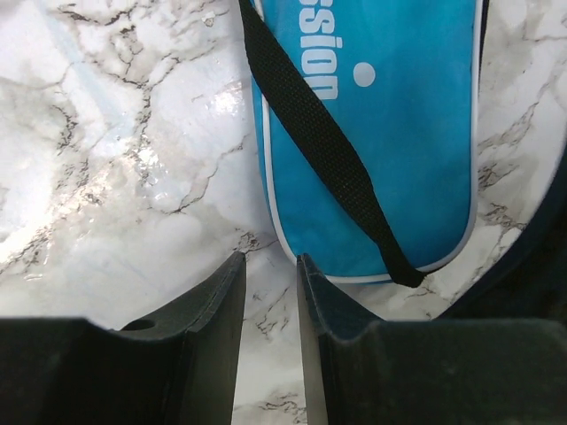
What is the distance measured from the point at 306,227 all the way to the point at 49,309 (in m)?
0.127

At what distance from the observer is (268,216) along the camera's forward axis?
0.183m

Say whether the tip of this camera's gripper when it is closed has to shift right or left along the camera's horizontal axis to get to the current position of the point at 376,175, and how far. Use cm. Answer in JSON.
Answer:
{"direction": "right", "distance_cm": 4.6}

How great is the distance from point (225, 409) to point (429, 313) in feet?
0.519

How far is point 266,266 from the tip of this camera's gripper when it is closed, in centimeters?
3.7

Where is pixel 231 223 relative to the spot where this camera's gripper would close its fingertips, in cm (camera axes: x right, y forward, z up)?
(-2.1, 2.9, 1.5)

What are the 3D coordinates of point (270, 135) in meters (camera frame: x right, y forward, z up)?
(-0.007, 0.157, 0.037)

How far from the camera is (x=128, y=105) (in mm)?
160

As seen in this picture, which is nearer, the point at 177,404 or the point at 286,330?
the point at 177,404

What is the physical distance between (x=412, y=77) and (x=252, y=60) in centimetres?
7.1

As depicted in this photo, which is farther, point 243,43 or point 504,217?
point 504,217

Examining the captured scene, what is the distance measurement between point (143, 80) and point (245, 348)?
0.475ft

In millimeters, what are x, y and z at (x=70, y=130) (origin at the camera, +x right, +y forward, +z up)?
(-98, 156, 39)

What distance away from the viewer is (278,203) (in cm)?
16.0

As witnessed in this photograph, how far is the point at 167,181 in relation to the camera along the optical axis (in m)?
0.168

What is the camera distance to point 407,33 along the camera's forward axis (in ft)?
0.488

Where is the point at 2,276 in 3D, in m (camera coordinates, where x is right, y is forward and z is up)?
(-0.128, 0.155, -0.027)

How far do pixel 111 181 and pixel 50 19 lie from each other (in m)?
0.073

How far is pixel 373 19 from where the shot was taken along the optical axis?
0.475 feet

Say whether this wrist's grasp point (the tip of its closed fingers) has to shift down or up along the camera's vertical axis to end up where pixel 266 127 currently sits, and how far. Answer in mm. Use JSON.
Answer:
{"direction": "up", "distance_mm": 59}

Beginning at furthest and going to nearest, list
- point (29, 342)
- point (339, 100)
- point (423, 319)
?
1. point (423, 319)
2. point (339, 100)
3. point (29, 342)

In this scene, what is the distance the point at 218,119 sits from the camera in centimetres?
17.1

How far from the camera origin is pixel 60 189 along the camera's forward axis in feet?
0.516

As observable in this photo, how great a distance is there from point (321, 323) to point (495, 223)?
0.630ft

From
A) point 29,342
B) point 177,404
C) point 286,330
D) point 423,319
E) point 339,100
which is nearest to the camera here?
point 29,342

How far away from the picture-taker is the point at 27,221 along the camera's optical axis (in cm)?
15.5

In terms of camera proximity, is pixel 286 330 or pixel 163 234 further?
pixel 286 330
